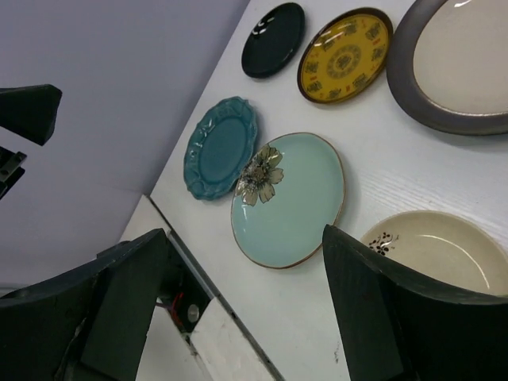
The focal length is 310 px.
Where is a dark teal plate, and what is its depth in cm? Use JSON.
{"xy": [221, 146], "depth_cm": 60.5}
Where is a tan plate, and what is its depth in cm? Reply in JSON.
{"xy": [444, 254], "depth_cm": 30.3}
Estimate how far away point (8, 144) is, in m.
0.590
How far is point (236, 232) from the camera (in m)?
0.486
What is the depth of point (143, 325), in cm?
11.7
